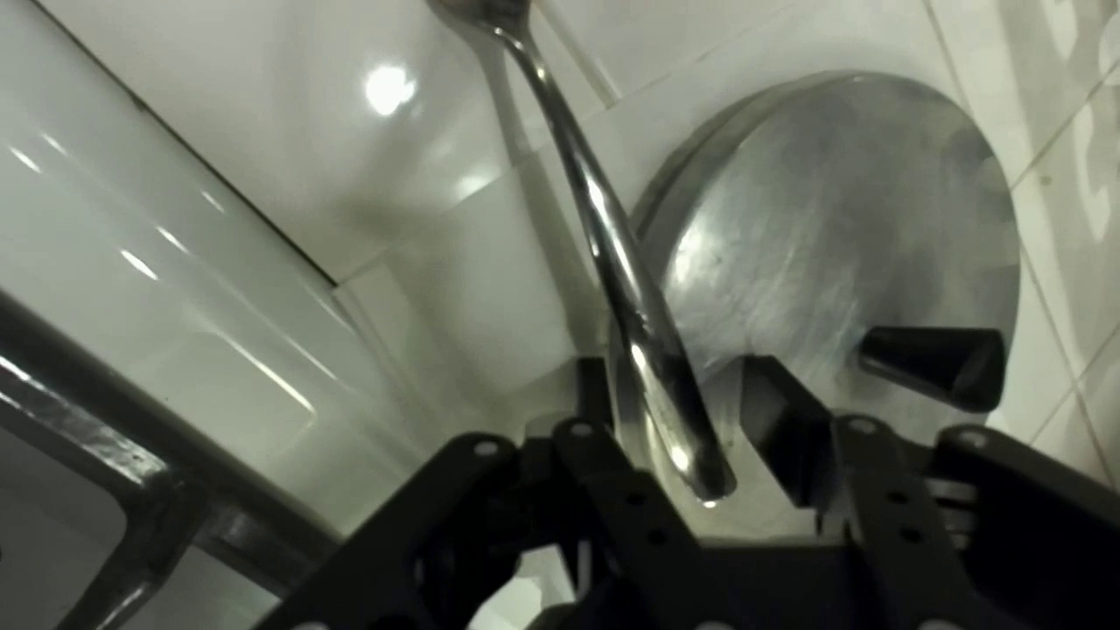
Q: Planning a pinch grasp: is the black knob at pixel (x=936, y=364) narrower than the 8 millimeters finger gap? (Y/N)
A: N
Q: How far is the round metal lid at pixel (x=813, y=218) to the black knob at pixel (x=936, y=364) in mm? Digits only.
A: 50
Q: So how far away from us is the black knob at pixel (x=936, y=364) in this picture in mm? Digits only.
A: 169
